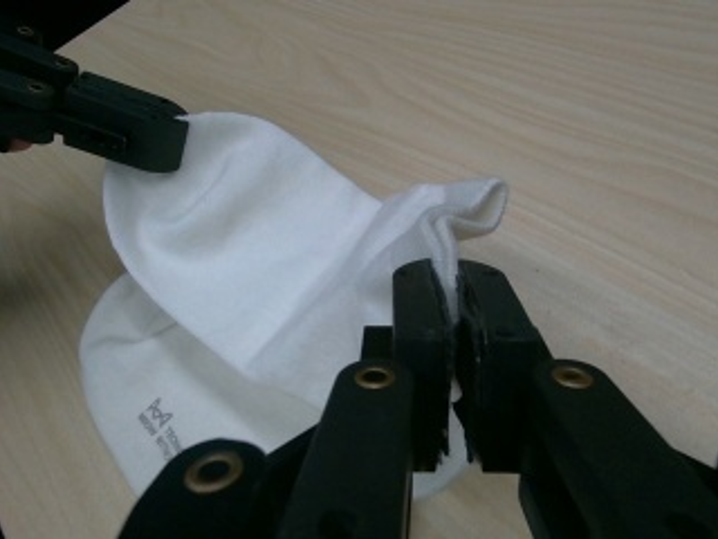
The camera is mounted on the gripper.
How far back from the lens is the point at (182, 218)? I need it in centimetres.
~19.3 centimetres
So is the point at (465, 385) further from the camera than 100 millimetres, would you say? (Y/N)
N
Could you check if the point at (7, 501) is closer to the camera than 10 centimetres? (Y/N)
N
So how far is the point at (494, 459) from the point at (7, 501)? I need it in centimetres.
~20.8 centimetres
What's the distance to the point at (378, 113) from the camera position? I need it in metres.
~0.256 metres
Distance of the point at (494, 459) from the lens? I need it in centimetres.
~7.5 centimetres
